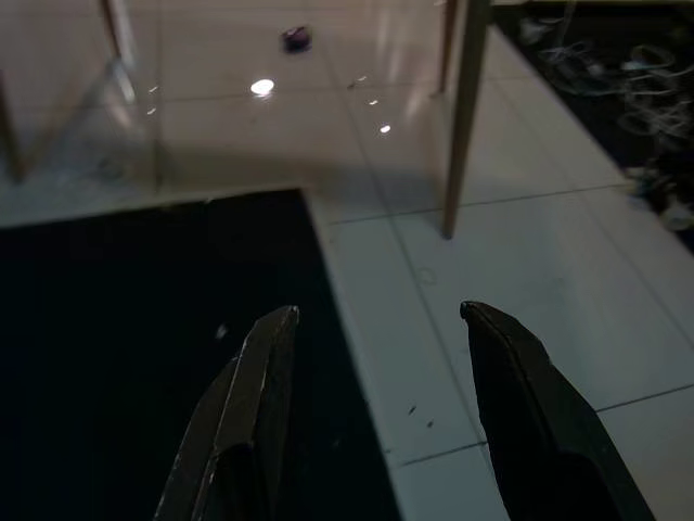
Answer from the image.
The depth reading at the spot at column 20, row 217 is thirty-six inches.
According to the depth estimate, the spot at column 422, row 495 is twenty-seven inches from the camera.
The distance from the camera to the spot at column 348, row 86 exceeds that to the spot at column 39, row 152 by ten inches.
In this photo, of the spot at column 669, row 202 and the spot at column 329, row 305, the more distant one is the spot at column 669, row 202.
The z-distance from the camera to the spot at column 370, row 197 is forty inches.
